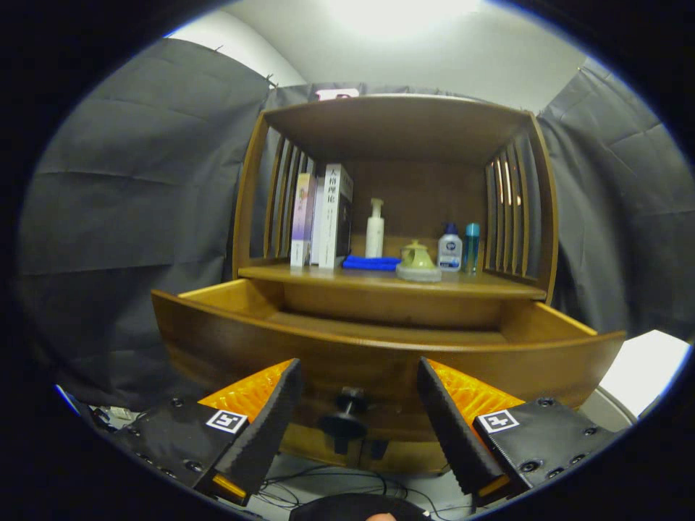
The distance between the camera and the blue cloth at pixel [370, 263] comes out to 0.530 meters.
Between the small green teapot at pixel [417, 262] and the white pump bottle at pixel [375, 231], the one closer to the camera is the small green teapot.
The distance between the camera and the thin teal bottle at pixel [471, 246] comes out to 0.535 meters.
Looking at pixel [476, 175] and pixel [445, 387], the camera sits closer to pixel [445, 387].
As the crow flies, the small green teapot at pixel [417, 262] to the blue cloth at pixel [370, 263] is 0.169 meters.
The depth of pixel [507, 251] is 0.452 meters.
Going straight from the white pump bottle at pixel [375, 231] to the wooden cabinet at pixel [395, 122] covers 0.307 meters.
